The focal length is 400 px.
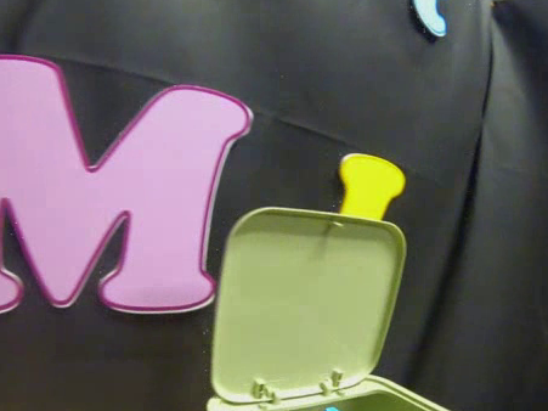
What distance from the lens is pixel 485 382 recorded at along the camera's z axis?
0.729 metres

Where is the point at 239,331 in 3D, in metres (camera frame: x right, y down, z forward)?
(-0.030, 0.120, 0.312)

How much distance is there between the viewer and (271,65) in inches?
19.29

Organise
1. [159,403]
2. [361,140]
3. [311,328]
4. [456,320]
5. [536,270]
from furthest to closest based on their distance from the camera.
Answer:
[456,320]
[536,270]
[361,140]
[159,403]
[311,328]

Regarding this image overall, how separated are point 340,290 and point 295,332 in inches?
2.53

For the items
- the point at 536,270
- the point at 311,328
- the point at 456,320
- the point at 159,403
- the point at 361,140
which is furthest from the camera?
the point at 456,320

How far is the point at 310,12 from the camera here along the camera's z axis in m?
0.519

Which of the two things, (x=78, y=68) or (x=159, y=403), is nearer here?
(x=78, y=68)

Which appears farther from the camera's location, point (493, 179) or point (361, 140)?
point (493, 179)

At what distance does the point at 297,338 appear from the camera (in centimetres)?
34.1

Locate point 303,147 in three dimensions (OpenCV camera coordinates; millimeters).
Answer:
(39, -92, 535)

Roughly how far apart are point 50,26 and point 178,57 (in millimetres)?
155

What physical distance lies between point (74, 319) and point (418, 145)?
2.108ft

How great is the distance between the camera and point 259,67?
47.7cm

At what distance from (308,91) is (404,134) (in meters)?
0.225

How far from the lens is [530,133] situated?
2.691ft

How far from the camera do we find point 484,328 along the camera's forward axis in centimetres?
77.8

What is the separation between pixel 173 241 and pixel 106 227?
0.081 m

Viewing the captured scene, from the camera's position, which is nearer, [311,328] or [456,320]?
[311,328]

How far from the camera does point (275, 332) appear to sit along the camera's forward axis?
32.9 cm

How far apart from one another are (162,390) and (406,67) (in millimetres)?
725

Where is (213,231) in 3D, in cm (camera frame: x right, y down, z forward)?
(-7.3, 3.4, 46.4)

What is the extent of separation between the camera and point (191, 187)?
43.8cm
